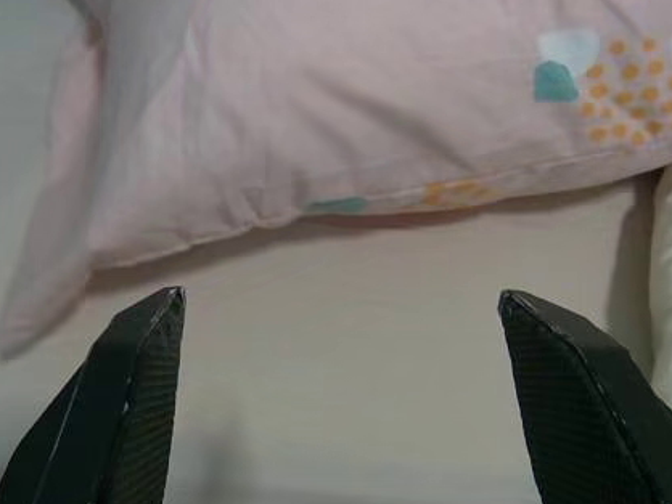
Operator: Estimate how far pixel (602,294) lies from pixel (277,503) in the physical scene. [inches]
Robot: roughly 8.3 inches
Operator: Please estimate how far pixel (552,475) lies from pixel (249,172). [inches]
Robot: roughly 8.5 inches
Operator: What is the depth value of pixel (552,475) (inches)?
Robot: roughly 3.8 inches
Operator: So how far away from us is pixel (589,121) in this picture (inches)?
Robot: roughly 12.9 inches
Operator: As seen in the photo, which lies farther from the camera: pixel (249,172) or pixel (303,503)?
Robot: pixel (303,503)
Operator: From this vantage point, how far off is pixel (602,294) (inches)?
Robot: roughly 14.9 inches
